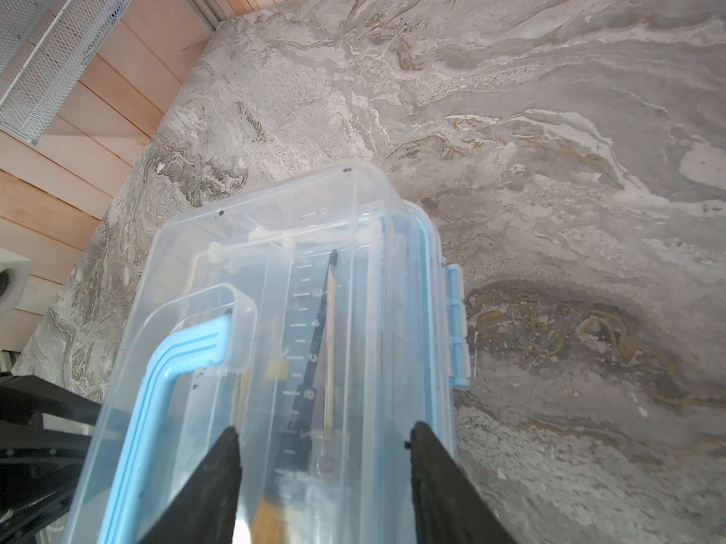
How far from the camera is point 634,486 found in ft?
0.522

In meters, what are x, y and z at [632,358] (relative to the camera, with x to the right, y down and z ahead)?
(0.129, 0.039, 0.175)

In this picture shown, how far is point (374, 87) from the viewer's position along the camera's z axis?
1.049 ft

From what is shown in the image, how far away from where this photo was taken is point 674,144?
20.2 centimetres

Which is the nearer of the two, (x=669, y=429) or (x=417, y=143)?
(x=669, y=429)

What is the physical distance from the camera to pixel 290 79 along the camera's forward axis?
390 mm

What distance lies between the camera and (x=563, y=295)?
0.195 m

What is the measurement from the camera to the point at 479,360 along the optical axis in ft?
0.651

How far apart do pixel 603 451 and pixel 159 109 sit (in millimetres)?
786

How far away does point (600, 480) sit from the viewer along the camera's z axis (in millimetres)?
163

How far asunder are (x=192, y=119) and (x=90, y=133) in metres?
0.225

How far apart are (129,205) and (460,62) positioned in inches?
19.97

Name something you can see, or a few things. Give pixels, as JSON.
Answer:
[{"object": "clear lid", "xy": [279, 224]}]

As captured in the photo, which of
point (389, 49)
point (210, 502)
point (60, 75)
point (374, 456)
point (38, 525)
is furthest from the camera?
point (60, 75)

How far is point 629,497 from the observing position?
15.9 centimetres

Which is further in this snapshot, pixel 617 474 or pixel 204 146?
pixel 204 146

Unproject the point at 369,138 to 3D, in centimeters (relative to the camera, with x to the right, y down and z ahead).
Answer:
(0.4, -11.9, 29.7)

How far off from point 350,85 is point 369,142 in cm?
8.7
